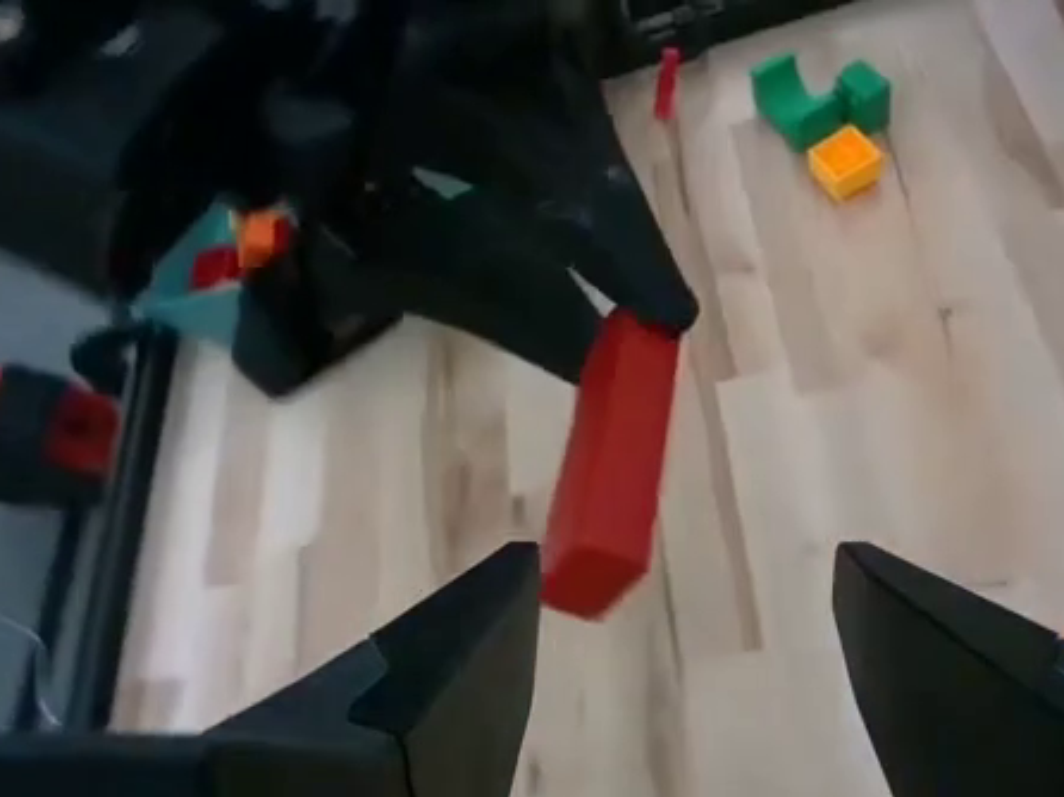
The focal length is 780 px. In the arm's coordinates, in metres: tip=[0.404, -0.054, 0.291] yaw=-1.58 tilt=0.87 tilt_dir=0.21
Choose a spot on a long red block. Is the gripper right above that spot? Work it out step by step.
Long red block: at (599, 538)
Spot straight below the gripper: (805, 765)
Offset right in the picture ≈ -0.017 m
Offset up in the picture ≈ 0.011 m
Picture right, in the arm's axes = (cos(yaw), sin(yaw)) = (cos(-1.58), sin(-1.58)) = (-0.009, -1.000)
Picture up, in the arm's axes = (-sin(yaw), cos(yaw)) = (1.000, -0.009)
Move = offset right × picture right + offset up × picture up = -0.017 × (-0.009, -1.000) + 0.011 × (1.000, -0.009) = (0.011, 0.017) m
New position = tip + move = (0.404, -0.054) + (0.011, 0.017) = (0.415, -0.037) m
Distance to move = √(0.011² + 0.017²) = 0.02025 m
Lined up (within 0.02 m)? 0.02025 ≥ 0.02, so no
